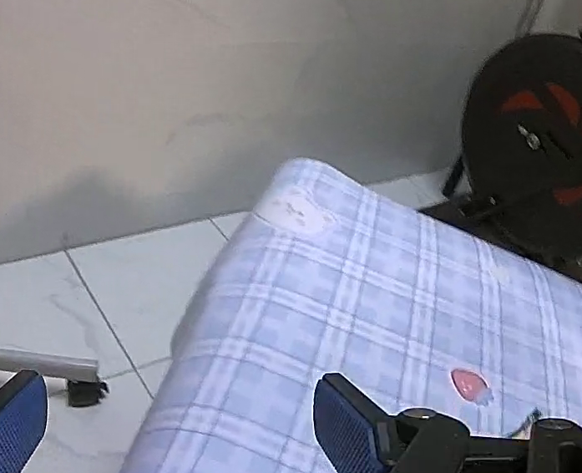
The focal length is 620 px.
How much farther point (268, 76) is than point (33, 42) from the camera: 303 mm.
Point (124, 202) sits 1015 mm from the camera.
From where the picture was taken, point (442, 190) is about 1542 mm away.
In this image, the depth of point (378, 464) is roughly 102 mm.
